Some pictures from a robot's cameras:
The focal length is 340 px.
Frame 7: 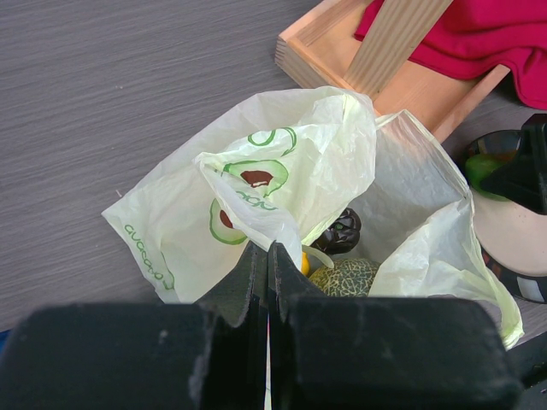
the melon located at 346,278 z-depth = 28.7 cm
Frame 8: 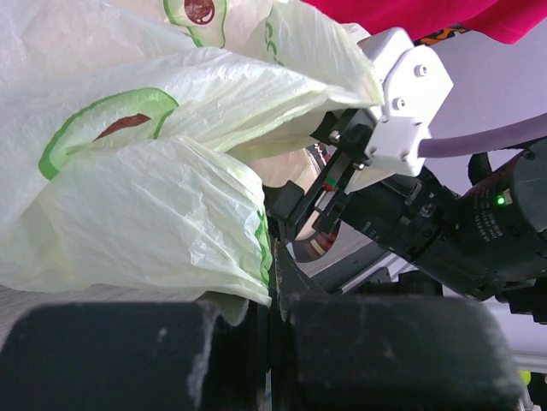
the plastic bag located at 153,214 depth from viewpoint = 10.3 cm
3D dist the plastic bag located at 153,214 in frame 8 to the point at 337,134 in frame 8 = 9.2 cm
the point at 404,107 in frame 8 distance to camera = 14.0 cm
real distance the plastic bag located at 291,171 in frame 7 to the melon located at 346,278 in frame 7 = 13.3 cm
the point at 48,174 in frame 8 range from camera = 11.0 cm
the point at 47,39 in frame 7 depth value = 44.1 cm
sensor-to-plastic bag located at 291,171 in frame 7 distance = 19.5 cm
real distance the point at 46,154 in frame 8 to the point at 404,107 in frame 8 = 13.6 cm
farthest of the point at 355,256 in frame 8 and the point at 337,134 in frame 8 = the point at 355,256 in frame 8
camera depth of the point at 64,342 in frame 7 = 3.2 cm
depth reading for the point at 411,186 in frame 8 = 20.6 cm
